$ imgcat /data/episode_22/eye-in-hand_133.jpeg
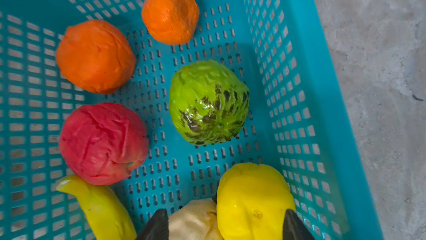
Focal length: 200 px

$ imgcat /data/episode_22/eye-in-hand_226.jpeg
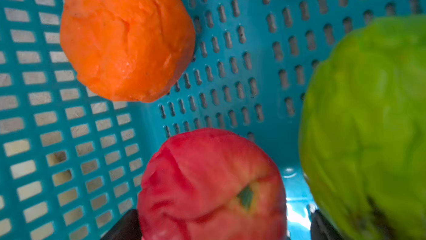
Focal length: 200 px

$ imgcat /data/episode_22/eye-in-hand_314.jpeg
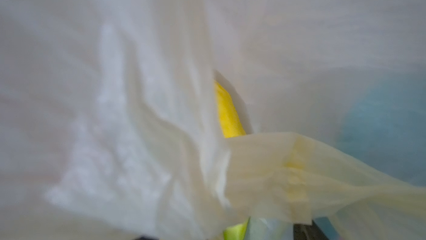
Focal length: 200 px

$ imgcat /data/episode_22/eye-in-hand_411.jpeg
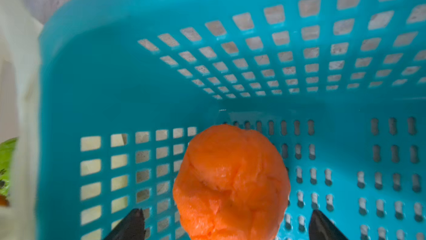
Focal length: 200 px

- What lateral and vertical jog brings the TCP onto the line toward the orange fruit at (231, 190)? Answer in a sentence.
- Lining up the fingers on the orange fruit at (231, 190) means moving them 0.002 m to the right and 0.002 m up.
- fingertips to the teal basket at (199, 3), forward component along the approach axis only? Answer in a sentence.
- Ignoring sideways offset, the teal basket at (199, 3) is ahead of the fingertips along the tool axis by 0.006 m.
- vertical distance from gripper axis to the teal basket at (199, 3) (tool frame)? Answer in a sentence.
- Looking through the wrist camera, the vertical separation between the gripper's forward line and the teal basket at (199, 3) is 0.084 m up.
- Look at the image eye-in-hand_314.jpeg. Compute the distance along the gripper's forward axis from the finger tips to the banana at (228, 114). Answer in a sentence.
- Only counting the approach direction, the banana at (228, 114) is forward of the fingertip plane by 0.124 m.
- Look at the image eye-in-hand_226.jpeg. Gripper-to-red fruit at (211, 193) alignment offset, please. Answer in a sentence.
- To aim the arm at the red fruit at (211, 193), jog it 0.006 m to the left and 0.025 m up.
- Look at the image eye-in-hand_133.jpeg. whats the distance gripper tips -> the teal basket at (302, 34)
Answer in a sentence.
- The teal basket at (302, 34) sits 0.100 m from the gripper's fingertips.
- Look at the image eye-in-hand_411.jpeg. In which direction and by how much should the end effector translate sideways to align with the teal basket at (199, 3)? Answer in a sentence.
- For the fingers to line up with the teal basket at (199, 3), the hand should shift 0.008 m to the left.
